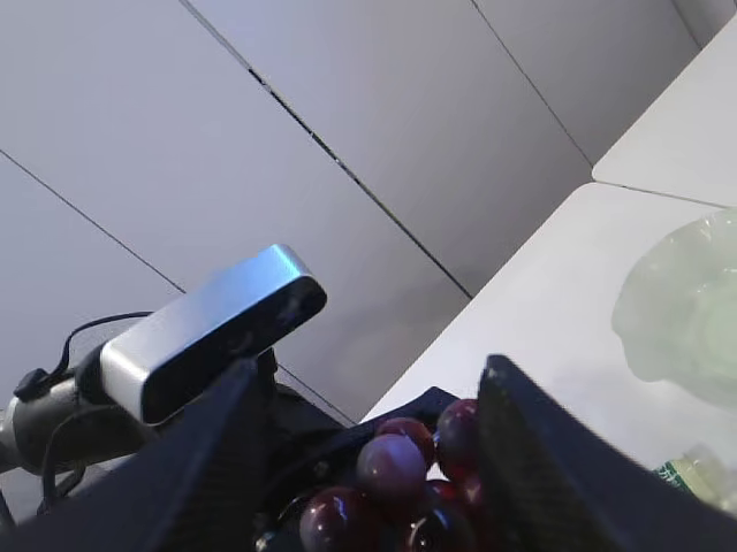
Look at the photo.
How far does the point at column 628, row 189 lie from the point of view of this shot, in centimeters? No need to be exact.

81

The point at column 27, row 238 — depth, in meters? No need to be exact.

1.06

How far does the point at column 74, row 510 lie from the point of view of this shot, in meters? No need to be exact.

0.07

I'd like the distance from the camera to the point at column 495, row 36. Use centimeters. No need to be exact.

116

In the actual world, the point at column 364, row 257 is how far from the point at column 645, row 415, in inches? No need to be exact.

30

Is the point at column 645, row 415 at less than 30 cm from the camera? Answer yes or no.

No.

